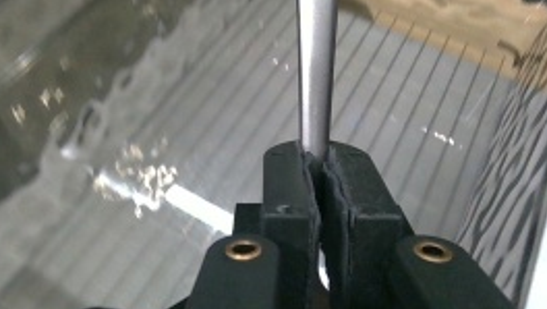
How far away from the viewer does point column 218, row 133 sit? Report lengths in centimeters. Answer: around 21.3cm
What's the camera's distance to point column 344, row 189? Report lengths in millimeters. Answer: around 83mm
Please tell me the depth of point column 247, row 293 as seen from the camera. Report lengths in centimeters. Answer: around 6.0cm
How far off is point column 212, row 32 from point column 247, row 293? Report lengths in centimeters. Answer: around 19.8cm
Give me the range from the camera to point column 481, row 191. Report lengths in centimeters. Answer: around 19.0cm
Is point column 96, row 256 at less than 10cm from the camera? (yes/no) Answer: no
